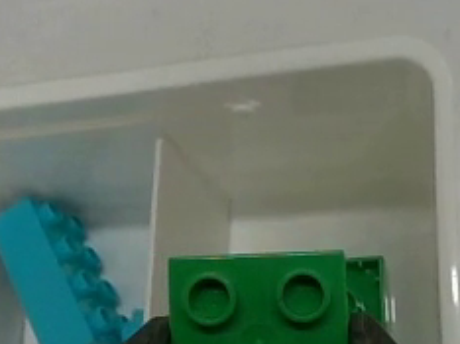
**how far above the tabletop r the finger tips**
roughly 12.9 centimetres

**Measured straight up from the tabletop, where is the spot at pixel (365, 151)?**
roughly 4.3 centimetres

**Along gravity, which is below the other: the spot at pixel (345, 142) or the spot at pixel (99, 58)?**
the spot at pixel (99, 58)

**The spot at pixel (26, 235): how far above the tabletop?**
roughly 3.8 centimetres

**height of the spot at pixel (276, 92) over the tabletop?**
roughly 8.4 centimetres

